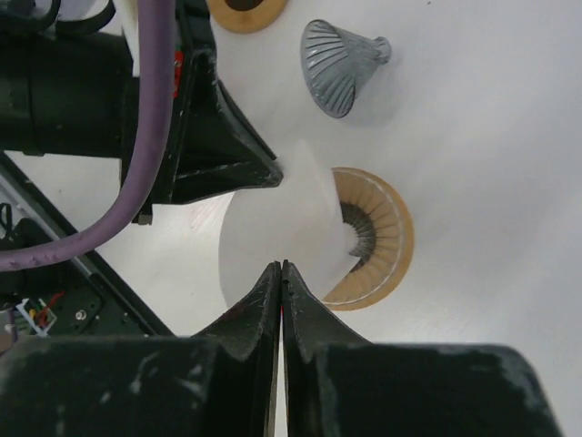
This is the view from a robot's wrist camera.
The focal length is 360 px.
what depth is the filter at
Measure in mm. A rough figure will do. 245 mm
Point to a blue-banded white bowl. blue-banded white bowl not found
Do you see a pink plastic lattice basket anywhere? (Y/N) N
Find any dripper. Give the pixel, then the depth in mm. (382, 237), 288 mm
